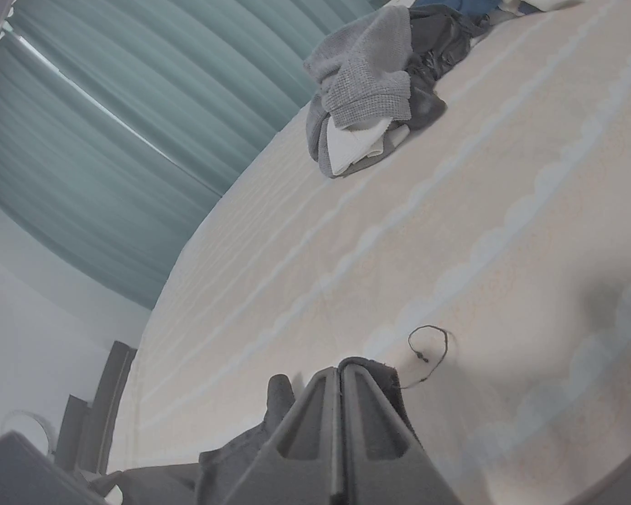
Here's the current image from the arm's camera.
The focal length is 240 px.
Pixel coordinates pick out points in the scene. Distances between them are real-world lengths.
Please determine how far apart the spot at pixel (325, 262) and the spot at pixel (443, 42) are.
I get 0.334 m.
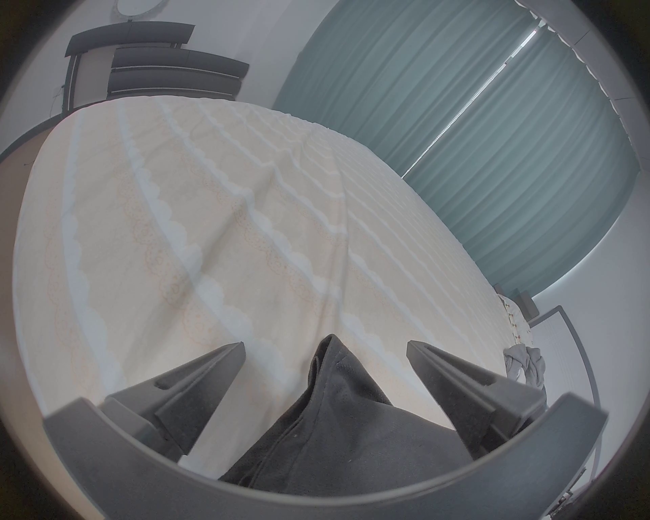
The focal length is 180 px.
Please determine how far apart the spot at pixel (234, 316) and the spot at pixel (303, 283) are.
I get 0.063 m.
